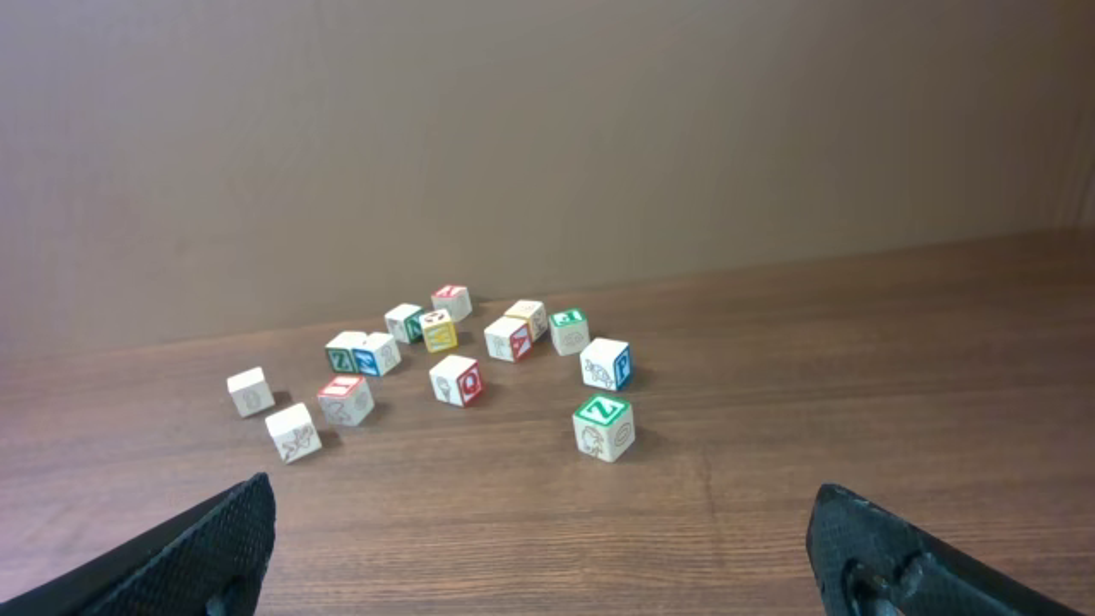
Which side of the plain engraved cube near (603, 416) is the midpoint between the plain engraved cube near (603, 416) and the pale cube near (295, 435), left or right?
left
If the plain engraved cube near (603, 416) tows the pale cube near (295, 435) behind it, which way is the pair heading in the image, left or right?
right
